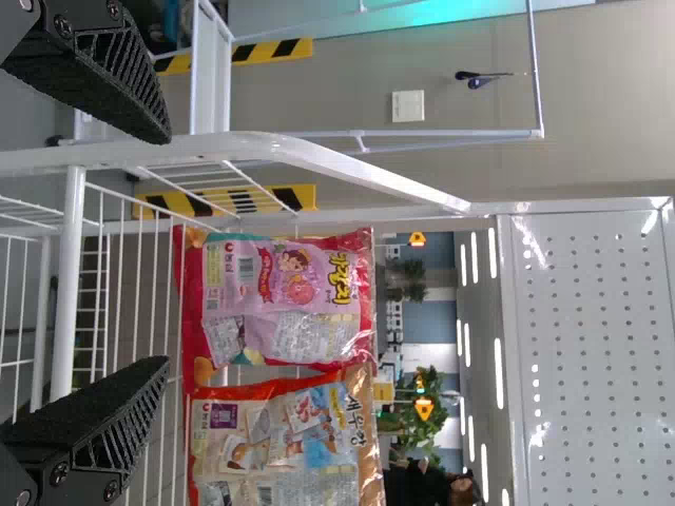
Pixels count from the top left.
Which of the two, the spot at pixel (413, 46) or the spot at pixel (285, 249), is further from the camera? The spot at pixel (413, 46)
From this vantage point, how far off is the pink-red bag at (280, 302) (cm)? 43.3 centimetres
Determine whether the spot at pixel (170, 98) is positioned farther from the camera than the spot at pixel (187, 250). Yes
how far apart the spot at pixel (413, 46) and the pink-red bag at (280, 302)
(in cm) 145.9 centimetres
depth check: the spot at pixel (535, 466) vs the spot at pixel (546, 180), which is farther The spot at pixel (546, 180)
